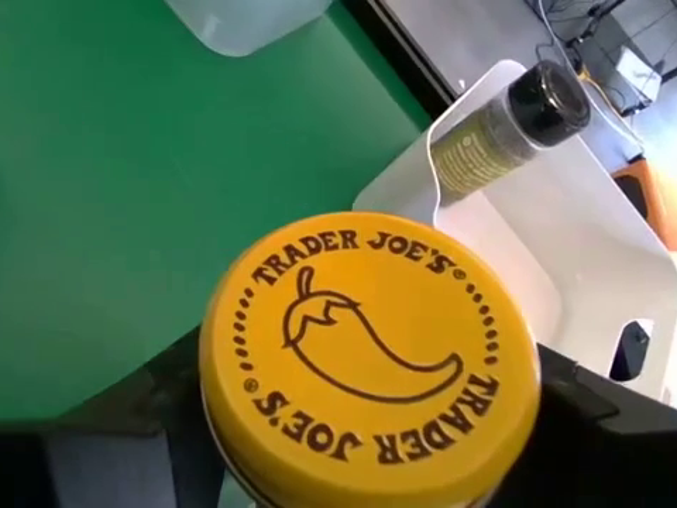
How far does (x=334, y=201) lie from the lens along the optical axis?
0.285 meters

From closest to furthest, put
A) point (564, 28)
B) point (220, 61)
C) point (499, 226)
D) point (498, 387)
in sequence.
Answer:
point (498, 387), point (220, 61), point (499, 226), point (564, 28)

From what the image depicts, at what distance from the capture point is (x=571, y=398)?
0.067m

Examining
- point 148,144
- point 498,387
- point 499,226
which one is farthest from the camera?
point 499,226

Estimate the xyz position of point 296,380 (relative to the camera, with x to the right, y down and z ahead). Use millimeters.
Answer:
(-6, 18, 64)

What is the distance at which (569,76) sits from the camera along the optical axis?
0.906ft

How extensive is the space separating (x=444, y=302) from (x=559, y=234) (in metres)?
0.322

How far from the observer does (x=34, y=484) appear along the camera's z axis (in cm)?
3.5

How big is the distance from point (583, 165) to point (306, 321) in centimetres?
31.7

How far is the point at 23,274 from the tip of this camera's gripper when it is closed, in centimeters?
15.8

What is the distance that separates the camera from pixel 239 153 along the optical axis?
0.853 ft

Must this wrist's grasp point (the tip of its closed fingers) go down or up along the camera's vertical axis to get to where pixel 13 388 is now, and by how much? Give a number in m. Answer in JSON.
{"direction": "down", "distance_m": 0.035}

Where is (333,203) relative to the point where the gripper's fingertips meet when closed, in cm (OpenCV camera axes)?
(-0.6, -4.9, 17.4)

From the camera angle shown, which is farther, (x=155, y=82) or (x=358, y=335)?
(x=155, y=82)

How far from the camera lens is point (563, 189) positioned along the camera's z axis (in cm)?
34.0

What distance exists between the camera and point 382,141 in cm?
32.3

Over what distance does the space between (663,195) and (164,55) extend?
2.505 meters

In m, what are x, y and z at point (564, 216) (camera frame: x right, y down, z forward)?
(0.166, -0.028, 0.349)

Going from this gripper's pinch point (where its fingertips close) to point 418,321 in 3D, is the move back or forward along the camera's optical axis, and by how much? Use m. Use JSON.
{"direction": "back", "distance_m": 0.039}

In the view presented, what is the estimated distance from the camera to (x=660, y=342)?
0.964ft

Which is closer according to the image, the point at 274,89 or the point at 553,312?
the point at 274,89

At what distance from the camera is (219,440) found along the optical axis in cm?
6.6

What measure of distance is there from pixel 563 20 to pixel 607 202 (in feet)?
8.589

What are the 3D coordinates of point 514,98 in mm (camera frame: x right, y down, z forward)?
(99, -88, 266)

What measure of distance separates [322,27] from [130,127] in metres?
0.167

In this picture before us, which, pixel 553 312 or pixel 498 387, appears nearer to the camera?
pixel 498 387

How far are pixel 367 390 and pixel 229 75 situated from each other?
0.835ft
